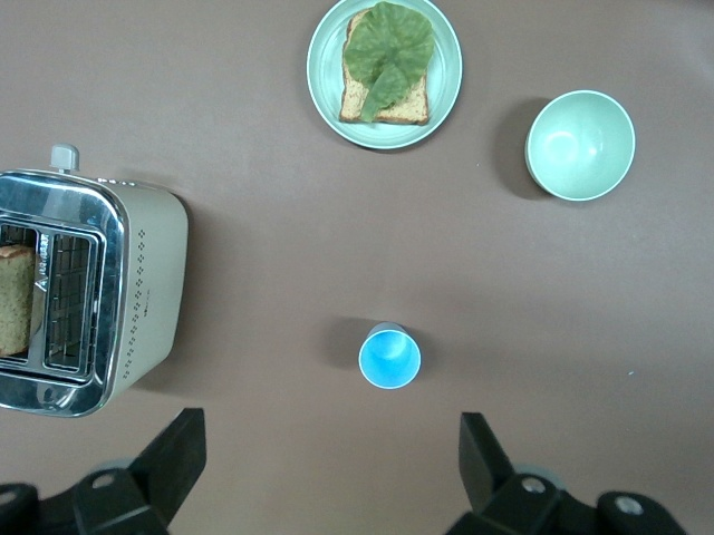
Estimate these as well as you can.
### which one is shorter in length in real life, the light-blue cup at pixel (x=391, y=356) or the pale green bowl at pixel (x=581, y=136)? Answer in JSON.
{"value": "light-blue cup"}

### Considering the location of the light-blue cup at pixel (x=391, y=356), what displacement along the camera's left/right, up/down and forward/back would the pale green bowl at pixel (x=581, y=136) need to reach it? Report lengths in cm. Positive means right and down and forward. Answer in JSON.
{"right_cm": -25.3, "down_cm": 29.9, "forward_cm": 3.4}

